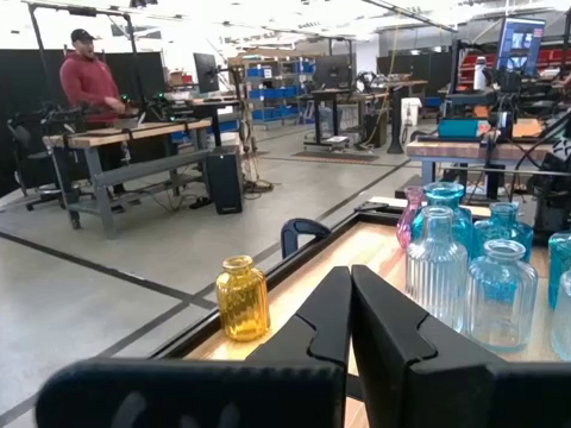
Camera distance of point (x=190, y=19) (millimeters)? 5199 mm
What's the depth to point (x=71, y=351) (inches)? 75.2 in
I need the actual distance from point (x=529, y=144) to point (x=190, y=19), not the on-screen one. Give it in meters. 4.889 m
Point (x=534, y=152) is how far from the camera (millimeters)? 1459 mm
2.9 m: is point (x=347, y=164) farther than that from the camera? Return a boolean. True
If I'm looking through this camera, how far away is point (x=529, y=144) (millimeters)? 1504 mm
